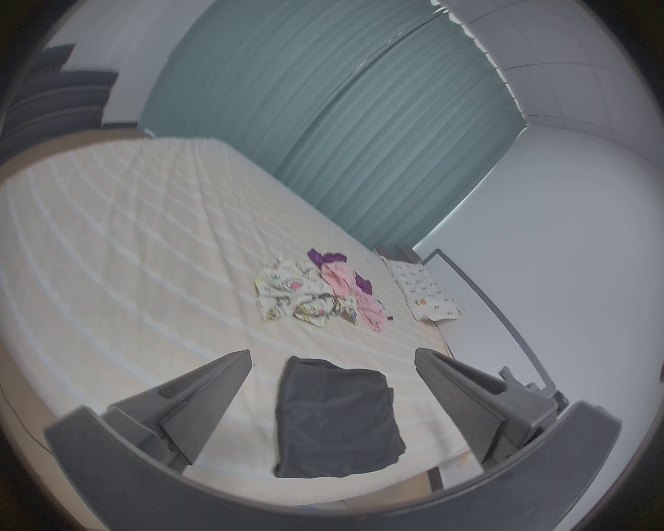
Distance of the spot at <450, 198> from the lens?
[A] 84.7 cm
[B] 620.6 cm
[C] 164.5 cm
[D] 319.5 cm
C
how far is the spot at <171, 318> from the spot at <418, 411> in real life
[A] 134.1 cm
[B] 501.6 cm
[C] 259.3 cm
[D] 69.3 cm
D
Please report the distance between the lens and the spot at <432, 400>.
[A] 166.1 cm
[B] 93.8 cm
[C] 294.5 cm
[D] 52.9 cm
D
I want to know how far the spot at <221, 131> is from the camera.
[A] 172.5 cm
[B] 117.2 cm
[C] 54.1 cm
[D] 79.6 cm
B
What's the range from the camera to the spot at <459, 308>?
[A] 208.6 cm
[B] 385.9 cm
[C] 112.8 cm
C
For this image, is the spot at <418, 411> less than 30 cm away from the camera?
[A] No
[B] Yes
A
